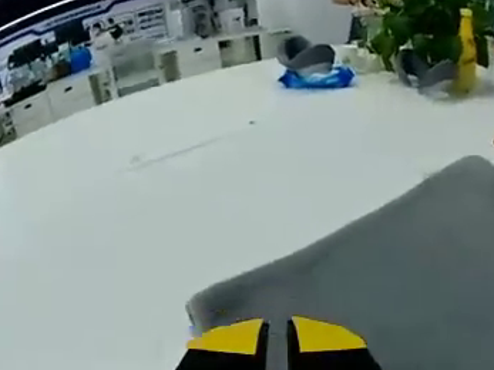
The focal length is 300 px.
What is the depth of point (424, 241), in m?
0.24
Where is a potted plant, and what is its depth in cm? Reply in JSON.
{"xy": [417, 43], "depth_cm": 61.7}
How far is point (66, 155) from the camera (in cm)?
48.8
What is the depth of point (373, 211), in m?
0.28
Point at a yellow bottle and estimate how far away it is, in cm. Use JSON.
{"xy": [464, 81], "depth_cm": 61.3}
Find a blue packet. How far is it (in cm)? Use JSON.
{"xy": [338, 77], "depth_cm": 66.7}
